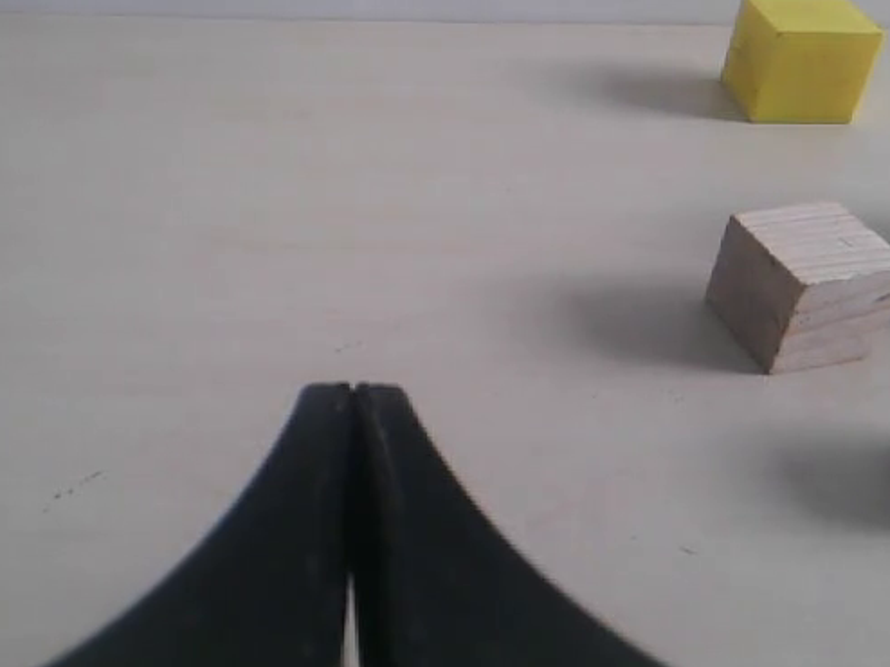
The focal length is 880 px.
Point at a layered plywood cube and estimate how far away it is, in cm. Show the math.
Location: (809, 285)
Opposite edges: (727, 226), (873, 344)
Size in the image = √((873 - 727)² + (344 - 226)²) = 188 px
Real size ≈ 7.5 cm
Depth = focal length × real size / size in the image = 880 × 7.5 / 188 = 35.1 cm
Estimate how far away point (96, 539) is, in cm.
30.4
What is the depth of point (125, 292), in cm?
41.0
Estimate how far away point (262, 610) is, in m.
0.07
